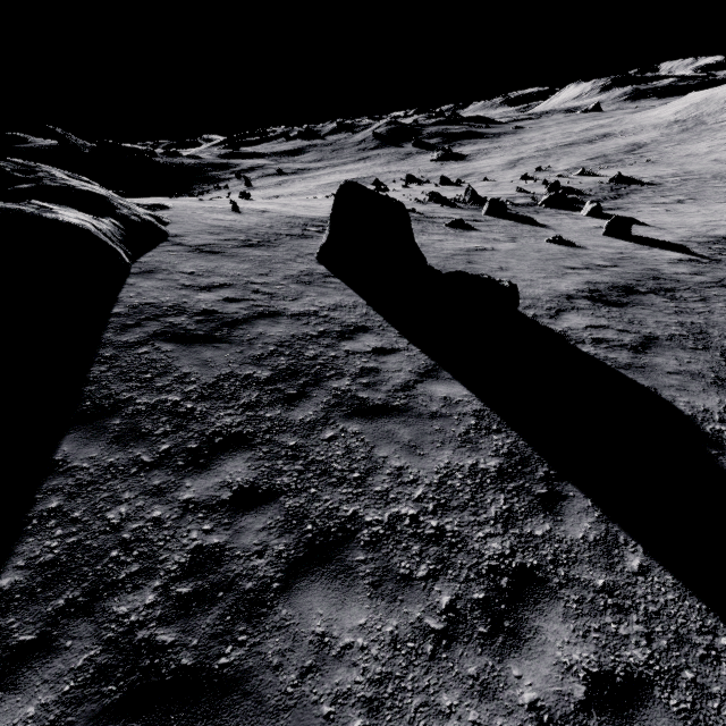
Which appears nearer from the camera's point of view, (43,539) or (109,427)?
(43,539)

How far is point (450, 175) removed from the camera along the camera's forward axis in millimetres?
62531

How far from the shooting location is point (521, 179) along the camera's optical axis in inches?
1927

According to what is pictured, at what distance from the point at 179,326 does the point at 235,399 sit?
2.89m

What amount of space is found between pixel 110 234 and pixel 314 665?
39.1 ft

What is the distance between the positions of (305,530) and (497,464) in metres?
2.89

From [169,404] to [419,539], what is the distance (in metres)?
4.38

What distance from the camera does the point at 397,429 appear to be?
5.86m

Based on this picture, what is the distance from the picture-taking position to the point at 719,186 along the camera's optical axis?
33.8 metres

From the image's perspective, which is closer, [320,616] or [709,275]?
[320,616]

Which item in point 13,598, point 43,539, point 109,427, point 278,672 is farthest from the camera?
point 109,427

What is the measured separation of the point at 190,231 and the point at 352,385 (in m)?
11.4

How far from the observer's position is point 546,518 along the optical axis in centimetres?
465

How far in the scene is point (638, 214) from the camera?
2797cm

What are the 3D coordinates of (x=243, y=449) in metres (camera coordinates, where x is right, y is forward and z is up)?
(-1.75, 5.31, -1.27)

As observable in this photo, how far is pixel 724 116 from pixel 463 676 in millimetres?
108838

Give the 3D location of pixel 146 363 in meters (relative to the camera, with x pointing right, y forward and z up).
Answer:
(-4.01, 6.73, -0.01)

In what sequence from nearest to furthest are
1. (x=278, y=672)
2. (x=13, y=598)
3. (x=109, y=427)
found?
(x=278, y=672)
(x=13, y=598)
(x=109, y=427)

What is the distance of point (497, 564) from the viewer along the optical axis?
4.15 meters

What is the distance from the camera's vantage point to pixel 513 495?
492 centimetres

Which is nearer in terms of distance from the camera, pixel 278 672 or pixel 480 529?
pixel 278 672

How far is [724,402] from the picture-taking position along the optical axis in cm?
692

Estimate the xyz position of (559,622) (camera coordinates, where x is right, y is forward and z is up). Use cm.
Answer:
(201, 370, -264)
